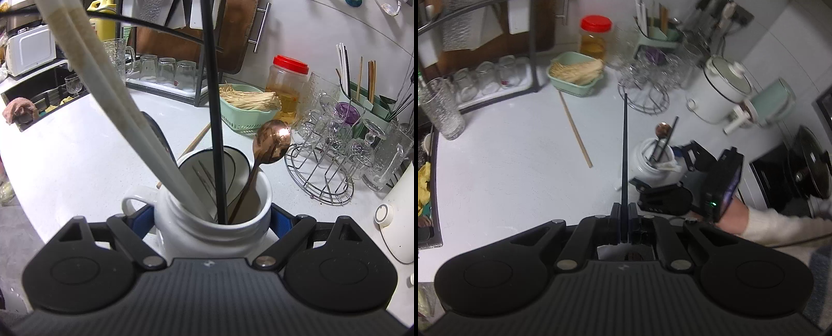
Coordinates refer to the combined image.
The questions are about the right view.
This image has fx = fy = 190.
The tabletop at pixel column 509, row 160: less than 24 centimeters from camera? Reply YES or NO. NO
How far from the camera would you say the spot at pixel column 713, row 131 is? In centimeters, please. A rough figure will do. The depth is 61 centimeters.
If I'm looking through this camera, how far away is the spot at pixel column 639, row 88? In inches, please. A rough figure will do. Depth: 23 inches.
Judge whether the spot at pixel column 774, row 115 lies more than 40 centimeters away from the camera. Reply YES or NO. YES
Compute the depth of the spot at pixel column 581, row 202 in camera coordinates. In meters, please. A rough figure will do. Somewhere near 0.40 meters.
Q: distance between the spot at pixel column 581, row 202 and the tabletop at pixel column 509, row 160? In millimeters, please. Straight line: 194 millimeters.
